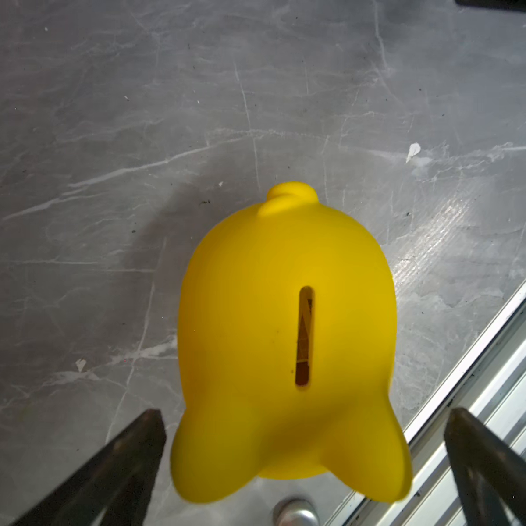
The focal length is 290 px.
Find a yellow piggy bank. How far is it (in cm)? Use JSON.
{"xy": [286, 335], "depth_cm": 9.7}
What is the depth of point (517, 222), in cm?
21.1
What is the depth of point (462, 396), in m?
0.218
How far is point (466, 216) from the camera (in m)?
0.206
